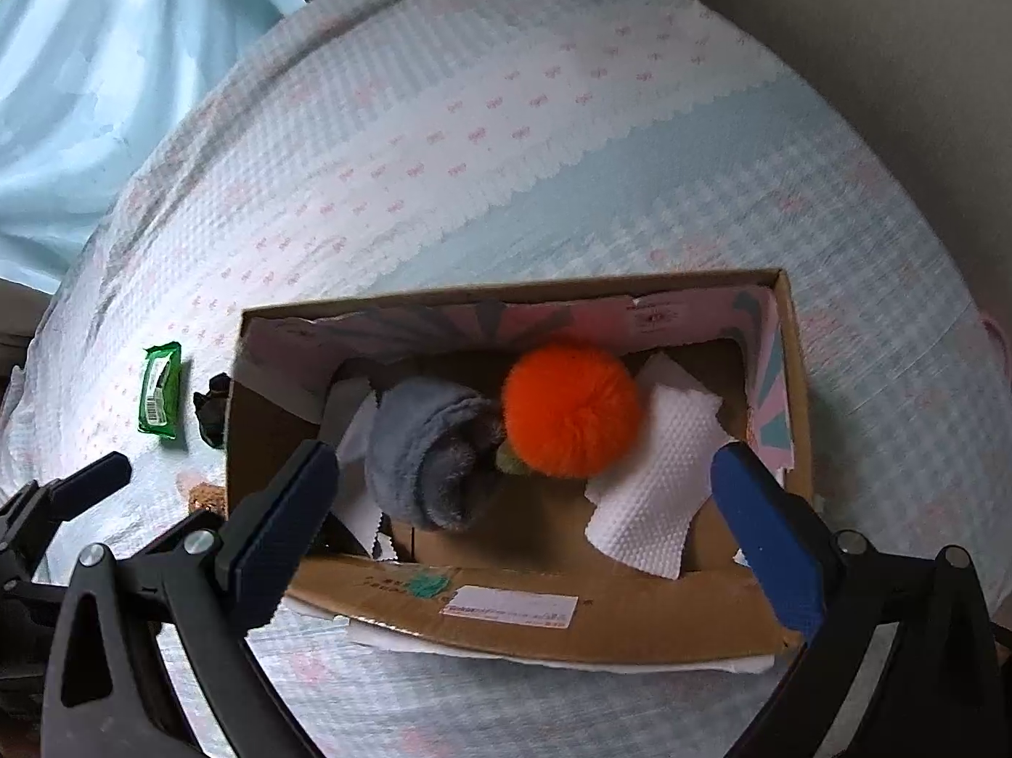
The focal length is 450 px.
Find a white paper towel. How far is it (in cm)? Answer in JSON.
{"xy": [665, 477], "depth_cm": 21.2}
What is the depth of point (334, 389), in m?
0.300
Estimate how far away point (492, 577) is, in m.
0.232
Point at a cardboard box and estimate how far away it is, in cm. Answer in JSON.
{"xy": [490, 615], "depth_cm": 17.8}
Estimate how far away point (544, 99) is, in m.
0.343
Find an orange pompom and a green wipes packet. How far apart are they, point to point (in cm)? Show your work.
Orange pompom: pixel (570, 408), depth ≈ 20.6 cm
Green wipes packet: pixel (160, 391), depth ≈ 35.9 cm
Gap across the image ≈ 41.4 cm
Depth gap = 35.9 − 20.6 = 15.3 cm
Distance = √(gap across the image² + depth gap²) = √(41.4² + 15.3²) = 44.1 cm
